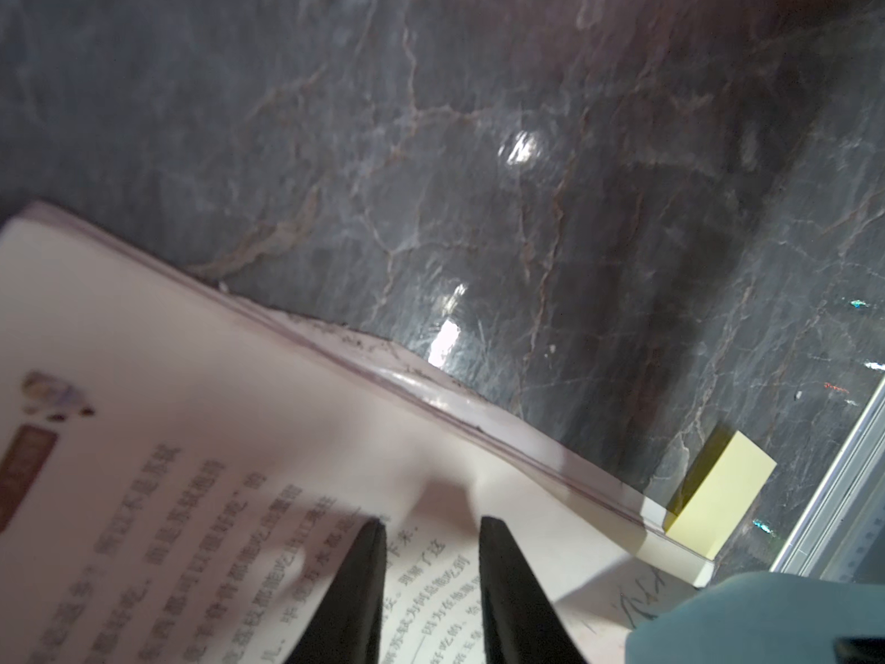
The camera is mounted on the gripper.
[request] Of the page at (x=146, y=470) or the yellow sticky note, which one would someone be wrong to call the one on the left in this photo?
Options: the yellow sticky note | the page
[reply] the yellow sticky note
[request] Does reaching the yellow sticky note with the camera take a longer move than reaching the page?
Options: no | yes
[reply] yes
[request] Suppose a hand passes sideways just in front of the lens, blocking the yellow sticky note earlier than the page. From which side, right or left, did it enter?
Options: left | right
[reply] right
[request] With focus locked on the page, does the yellow sticky note sit behind the focus or in front of the focus?
Options: in front of the focus | behind the focus
[reply] behind the focus
